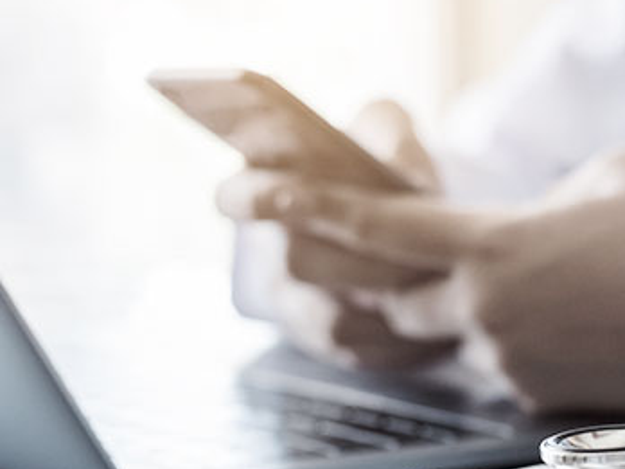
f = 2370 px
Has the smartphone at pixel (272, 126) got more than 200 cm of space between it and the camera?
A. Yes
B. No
B
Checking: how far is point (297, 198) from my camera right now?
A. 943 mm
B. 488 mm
A
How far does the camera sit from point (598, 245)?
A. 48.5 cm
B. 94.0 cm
B
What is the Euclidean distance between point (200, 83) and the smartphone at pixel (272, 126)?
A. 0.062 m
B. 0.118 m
A
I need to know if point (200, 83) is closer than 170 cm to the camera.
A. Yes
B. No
A
